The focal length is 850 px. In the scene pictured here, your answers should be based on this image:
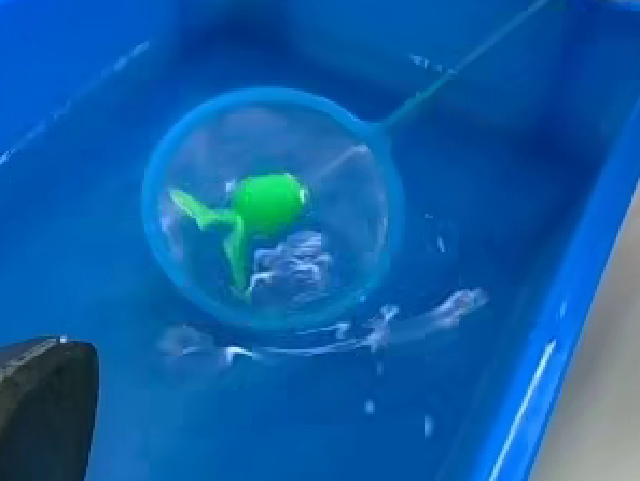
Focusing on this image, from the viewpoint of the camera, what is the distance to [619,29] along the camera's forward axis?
0.291m

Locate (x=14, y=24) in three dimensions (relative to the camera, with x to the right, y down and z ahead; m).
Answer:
(-0.086, -0.060, 0.248)

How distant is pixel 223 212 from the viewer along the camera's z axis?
234mm

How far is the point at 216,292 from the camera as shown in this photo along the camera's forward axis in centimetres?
23.1

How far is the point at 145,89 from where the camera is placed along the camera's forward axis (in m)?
0.308

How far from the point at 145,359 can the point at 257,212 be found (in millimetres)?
50

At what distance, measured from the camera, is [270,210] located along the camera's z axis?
23.4 cm

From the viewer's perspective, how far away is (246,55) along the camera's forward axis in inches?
13.39

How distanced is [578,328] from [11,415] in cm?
13.7

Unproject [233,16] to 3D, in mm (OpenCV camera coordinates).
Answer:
(-34, -88, 346)

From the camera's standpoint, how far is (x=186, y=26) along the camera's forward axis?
1.091 ft

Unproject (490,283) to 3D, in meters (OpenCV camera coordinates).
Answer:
(0.054, 0.014, 0.263)

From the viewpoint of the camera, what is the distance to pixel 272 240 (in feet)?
0.782

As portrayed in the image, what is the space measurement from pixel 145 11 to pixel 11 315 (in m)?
0.132

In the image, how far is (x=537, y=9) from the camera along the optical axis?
298 millimetres
